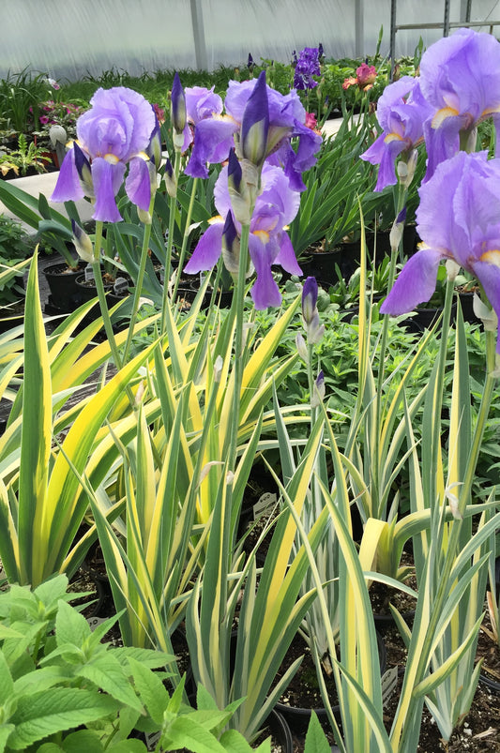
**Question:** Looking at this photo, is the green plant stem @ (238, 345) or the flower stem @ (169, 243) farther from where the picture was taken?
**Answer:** the flower stem

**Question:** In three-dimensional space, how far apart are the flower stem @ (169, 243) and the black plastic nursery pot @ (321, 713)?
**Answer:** 64.0cm

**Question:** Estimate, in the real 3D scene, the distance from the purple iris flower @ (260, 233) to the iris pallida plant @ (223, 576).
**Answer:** 38.7cm

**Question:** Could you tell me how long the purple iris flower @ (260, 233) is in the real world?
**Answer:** 16.1cm

